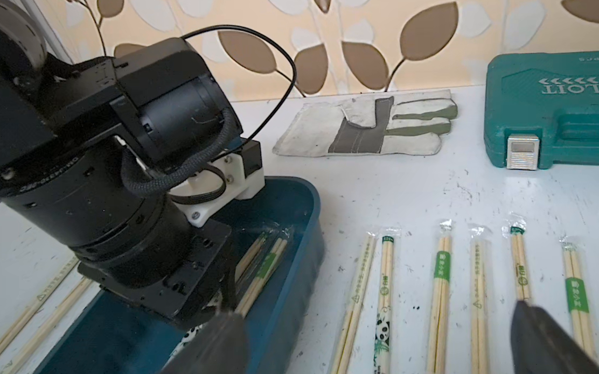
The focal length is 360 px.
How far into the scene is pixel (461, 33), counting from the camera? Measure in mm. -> 499 mm.
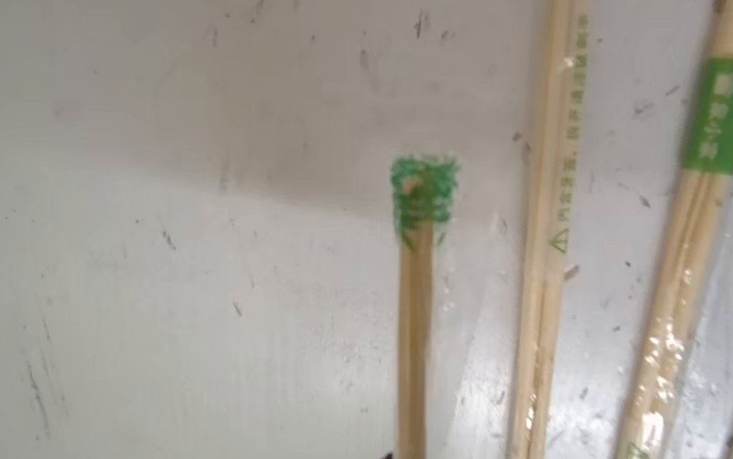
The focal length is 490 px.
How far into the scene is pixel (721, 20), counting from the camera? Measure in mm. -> 119 mm.
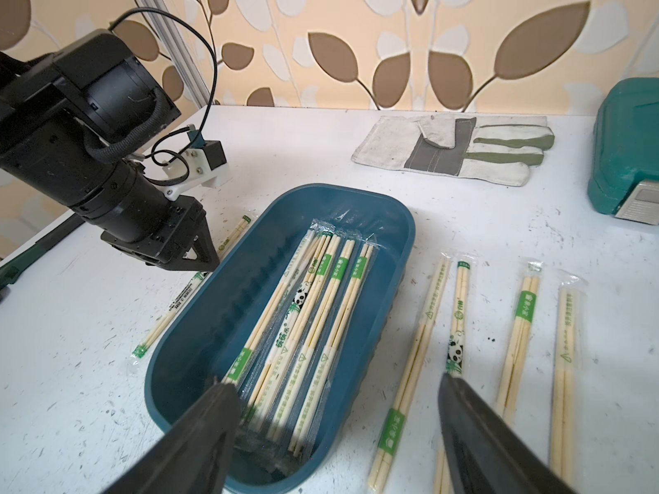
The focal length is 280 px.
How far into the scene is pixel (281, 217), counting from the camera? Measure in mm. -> 328 mm.
